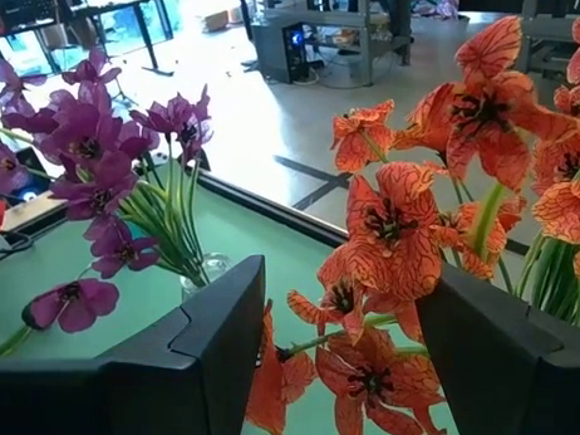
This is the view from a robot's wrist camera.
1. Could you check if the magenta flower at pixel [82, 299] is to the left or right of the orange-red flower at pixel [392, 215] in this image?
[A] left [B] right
A
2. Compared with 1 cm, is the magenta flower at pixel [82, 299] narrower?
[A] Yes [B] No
B
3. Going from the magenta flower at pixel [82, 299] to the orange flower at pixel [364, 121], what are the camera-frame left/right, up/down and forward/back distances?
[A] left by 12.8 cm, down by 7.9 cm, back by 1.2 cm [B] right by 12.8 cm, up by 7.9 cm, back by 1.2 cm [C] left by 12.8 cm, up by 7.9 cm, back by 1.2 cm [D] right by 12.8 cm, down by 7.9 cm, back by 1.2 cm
B
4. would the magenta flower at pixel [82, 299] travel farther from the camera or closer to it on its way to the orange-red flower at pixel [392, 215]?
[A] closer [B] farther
A
